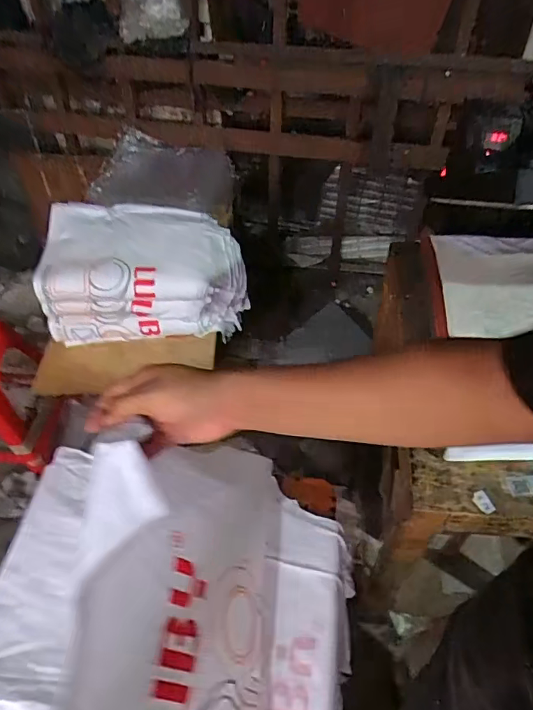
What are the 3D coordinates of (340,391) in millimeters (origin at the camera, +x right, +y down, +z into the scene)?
(69, 34, 456)

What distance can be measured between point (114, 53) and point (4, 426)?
1.18 meters

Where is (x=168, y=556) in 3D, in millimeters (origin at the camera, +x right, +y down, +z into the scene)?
(-97, 199, 482)

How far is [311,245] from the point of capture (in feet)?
6.26

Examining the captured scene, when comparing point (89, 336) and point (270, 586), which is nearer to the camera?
point (270, 586)

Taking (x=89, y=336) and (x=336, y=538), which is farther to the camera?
(x=89, y=336)

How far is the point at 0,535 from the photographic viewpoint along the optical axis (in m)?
1.50

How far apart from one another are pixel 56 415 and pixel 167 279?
2.538 feet

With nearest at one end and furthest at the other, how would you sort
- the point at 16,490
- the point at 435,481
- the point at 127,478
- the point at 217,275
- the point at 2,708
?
the point at 127,478 → the point at 2,708 → the point at 435,481 → the point at 217,275 → the point at 16,490

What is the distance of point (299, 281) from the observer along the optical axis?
6.583 ft

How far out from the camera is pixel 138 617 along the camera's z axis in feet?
1.42

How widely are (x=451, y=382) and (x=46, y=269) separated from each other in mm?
891

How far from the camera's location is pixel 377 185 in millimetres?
1826

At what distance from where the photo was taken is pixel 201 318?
113.6cm

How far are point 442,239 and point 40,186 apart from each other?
168.8cm

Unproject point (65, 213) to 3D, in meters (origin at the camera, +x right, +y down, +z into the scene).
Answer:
(-0.452, -0.319, 1.097)

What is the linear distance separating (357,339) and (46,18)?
4.778 ft

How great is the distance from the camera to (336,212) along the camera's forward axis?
1855 mm

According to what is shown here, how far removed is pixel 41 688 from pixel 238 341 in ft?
4.34

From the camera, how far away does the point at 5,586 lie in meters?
0.67

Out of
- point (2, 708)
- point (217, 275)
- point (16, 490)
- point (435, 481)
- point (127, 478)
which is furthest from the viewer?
point (16, 490)

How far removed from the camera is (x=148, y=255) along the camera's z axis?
1.06 m
